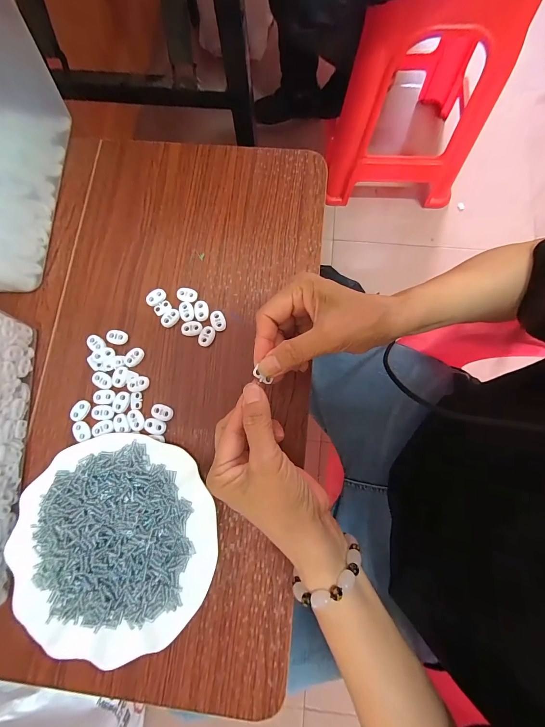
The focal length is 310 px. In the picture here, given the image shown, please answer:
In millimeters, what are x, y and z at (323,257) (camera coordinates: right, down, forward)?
(149, -309, 891)

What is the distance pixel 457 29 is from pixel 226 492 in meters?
0.877

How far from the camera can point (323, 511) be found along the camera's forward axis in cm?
22.1

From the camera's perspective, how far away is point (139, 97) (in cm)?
44.9

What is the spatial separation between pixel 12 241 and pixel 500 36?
908 millimetres

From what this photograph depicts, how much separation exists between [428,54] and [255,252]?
1005mm

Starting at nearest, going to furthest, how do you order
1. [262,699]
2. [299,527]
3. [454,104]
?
1. [299,527]
2. [262,699]
3. [454,104]

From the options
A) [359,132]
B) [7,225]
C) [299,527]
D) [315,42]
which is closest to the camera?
[299,527]

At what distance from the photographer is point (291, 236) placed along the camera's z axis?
0.360 meters

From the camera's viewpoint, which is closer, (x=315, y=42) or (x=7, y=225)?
(x=7, y=225)

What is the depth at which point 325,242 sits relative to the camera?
3.003ft

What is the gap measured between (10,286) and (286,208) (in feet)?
1.082

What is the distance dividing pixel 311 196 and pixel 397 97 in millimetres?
1038

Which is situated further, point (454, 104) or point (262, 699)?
point (454, 104)

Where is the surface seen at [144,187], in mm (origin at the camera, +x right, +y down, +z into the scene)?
(-157, -216, 375)

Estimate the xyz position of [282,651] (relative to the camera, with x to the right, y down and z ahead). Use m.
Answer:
(0.009, 0.261, 0.277)

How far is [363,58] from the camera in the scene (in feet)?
2.025

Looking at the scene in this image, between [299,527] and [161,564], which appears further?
[161,564]

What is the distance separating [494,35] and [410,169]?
0.880 ft

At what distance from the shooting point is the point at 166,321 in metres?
0.335

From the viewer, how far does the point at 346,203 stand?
0.950 m

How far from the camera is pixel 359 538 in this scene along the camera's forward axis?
400 millimetres

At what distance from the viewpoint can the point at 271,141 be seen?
99.8cm
